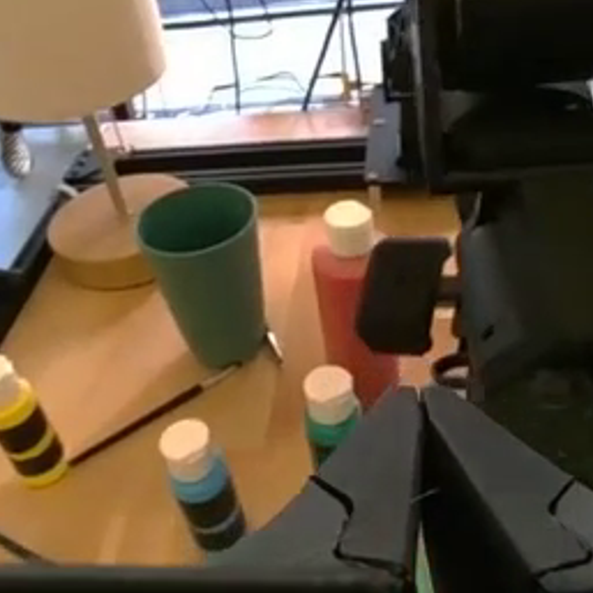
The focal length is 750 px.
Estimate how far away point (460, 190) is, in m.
0.224
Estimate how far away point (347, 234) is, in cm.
42.4
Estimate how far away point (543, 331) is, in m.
0.193
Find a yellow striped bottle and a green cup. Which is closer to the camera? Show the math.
Yellow striped bottle: at (5, 400), depth ~ 45.6 cm
Green cup: at (201, 222), depth ~ 54.9 cm
Depths: 45.6 < 54.9
Closer to the camera: yellow striped bottle
